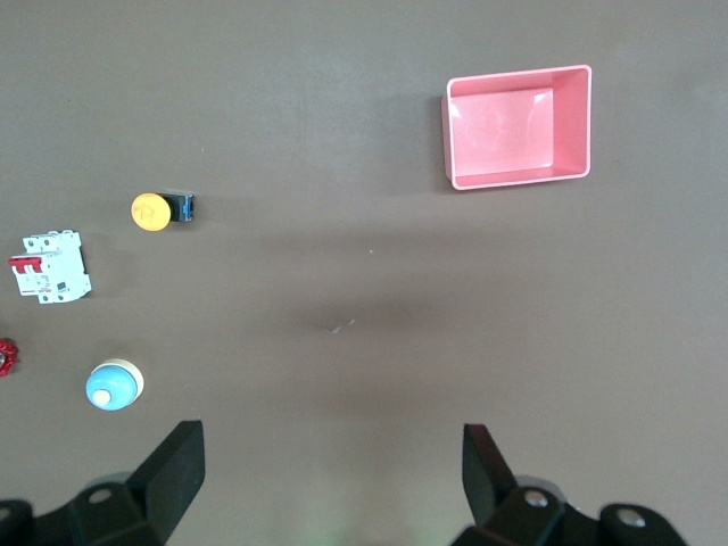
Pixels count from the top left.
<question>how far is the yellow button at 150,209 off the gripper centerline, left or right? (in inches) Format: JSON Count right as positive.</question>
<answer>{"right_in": -8.2}</answer>
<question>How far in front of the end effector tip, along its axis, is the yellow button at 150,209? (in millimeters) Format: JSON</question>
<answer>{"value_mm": 298}</answer>
